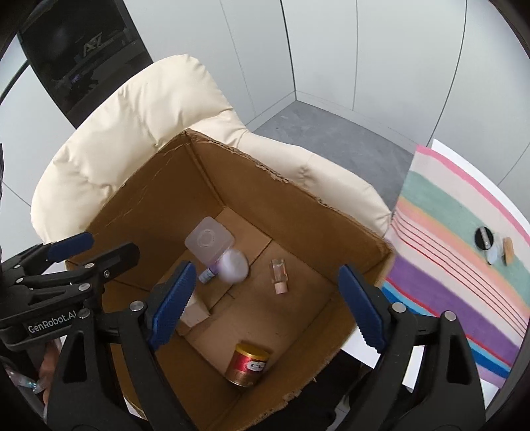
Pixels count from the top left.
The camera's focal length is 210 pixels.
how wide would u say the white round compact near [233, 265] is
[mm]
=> 57 millimeters wide.
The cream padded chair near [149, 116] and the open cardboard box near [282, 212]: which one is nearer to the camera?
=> That's the open cardboard box.
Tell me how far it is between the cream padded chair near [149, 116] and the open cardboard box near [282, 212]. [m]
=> The distance is about 0.332 meters.
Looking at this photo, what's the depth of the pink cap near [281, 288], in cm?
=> Maybe 32.2 centimeters.
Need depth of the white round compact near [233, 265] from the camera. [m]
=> 0.337 meters, roughly.
